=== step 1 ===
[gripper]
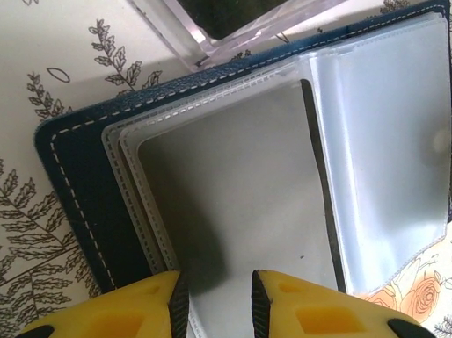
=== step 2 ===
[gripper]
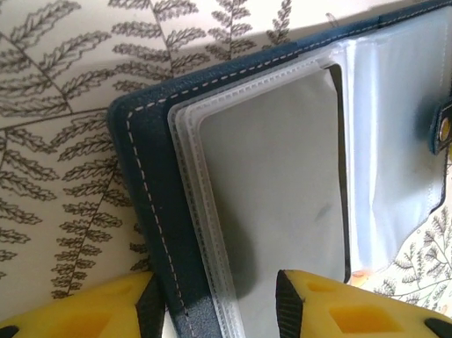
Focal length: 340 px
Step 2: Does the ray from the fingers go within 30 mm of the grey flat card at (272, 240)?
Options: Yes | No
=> Yes
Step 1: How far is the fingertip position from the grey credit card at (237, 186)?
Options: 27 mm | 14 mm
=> 27 mm
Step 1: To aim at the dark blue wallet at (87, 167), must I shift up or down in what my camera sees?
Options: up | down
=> up
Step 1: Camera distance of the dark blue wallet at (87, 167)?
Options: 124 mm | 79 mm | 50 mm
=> 79 mm
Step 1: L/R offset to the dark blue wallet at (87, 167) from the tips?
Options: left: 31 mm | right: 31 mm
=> left: 31 mm
